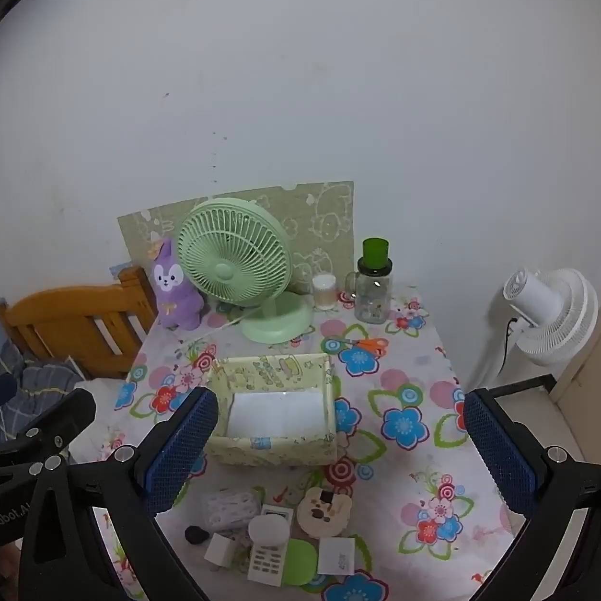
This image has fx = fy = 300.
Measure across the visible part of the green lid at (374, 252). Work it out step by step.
Actual span ≈ 6.3 cm
Endpoints: (374, 269), (375, 238)
Span in the image = √((375 - 374)² + (269 - 238)²) = 31 px
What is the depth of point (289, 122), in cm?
50.7
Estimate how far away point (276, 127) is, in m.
0.511
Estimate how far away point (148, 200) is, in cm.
55.7
